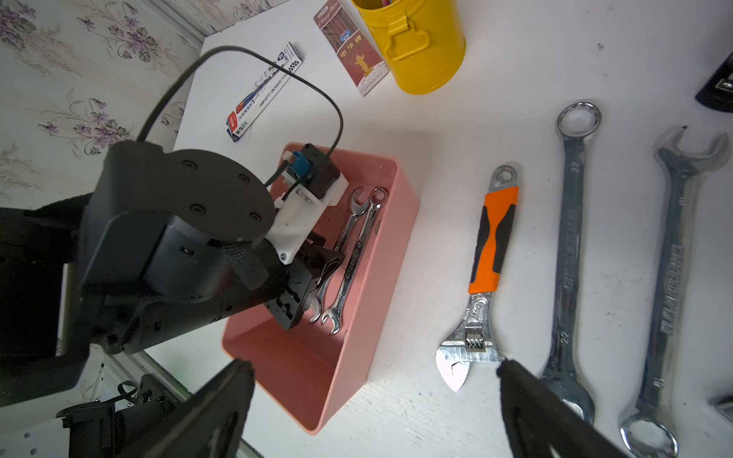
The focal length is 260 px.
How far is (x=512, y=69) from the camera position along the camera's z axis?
10.94 inches

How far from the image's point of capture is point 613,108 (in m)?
0.230

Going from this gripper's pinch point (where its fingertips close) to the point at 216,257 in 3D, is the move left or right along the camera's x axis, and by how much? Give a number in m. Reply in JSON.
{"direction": "left", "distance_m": 0.084}

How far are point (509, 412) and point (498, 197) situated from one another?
19.4 cm

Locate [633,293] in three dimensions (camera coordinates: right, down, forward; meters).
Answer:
(0.209, 0.047, 0.200)

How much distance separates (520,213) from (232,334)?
0.330 meters

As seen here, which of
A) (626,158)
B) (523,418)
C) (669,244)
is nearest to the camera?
(523,418)

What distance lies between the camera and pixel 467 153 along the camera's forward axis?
281mm

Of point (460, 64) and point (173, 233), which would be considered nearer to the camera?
point (173, 233)

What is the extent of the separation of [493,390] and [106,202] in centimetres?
29.7

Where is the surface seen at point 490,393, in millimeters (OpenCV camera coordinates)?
(111, 138, 230)

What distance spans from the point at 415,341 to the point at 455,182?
0.164m

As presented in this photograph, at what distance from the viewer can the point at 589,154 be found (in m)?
0.231

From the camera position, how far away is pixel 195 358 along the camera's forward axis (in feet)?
1.410

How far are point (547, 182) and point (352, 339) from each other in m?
0.225

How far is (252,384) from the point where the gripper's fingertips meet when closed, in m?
0.045

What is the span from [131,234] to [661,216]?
1.148 feet

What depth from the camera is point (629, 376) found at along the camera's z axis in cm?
19.3

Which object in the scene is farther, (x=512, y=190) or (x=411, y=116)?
(x=411, y=116)

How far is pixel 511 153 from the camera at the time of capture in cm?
26.0

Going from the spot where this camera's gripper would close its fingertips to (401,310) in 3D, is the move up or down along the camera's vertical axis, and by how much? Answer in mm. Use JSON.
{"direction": "down", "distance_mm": 33}

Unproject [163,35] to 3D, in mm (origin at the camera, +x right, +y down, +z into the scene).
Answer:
(-505, -447, 636)

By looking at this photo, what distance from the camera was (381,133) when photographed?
339 mm

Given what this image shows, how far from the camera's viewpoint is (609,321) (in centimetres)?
20.4

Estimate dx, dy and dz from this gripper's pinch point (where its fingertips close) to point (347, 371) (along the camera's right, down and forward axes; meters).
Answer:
(-0.018, 0.072, 0.139)

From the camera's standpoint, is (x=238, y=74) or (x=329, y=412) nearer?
(x=329, y=412)

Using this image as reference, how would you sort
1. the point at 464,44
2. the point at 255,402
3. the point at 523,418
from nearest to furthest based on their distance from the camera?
the point at 523,418, the point at 464,44, the point at 255,402
